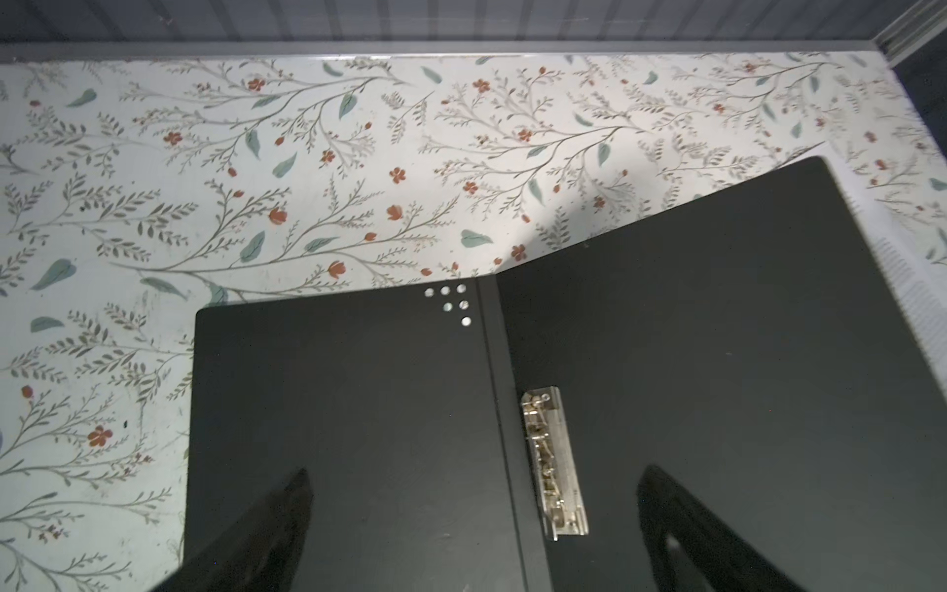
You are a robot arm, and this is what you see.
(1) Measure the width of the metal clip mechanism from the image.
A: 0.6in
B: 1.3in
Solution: B
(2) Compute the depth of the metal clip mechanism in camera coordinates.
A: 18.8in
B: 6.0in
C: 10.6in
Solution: C
